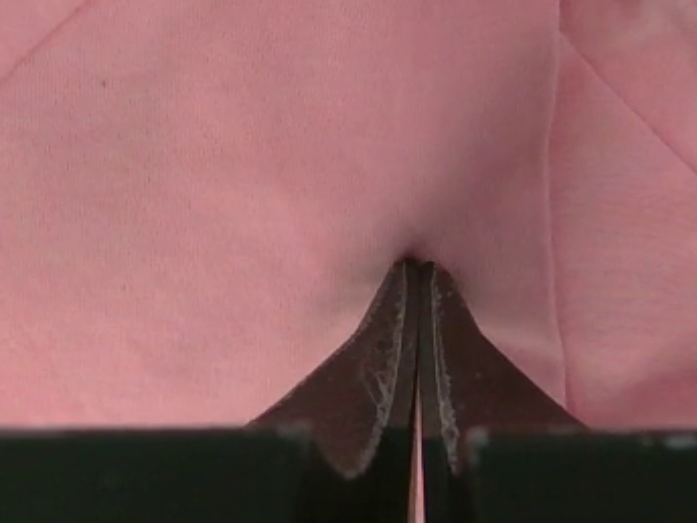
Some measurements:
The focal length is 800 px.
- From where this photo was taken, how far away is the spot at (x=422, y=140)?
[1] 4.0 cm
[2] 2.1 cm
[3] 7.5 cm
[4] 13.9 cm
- [4]
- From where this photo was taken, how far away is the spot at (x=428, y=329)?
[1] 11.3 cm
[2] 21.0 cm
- [1]
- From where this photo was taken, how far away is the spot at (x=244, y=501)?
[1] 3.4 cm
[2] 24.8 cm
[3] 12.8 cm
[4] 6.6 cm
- [1]
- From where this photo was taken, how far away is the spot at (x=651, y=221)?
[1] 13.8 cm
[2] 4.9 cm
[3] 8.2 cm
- [1]
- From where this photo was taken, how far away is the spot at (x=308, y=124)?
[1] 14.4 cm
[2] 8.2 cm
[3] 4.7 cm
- [1]
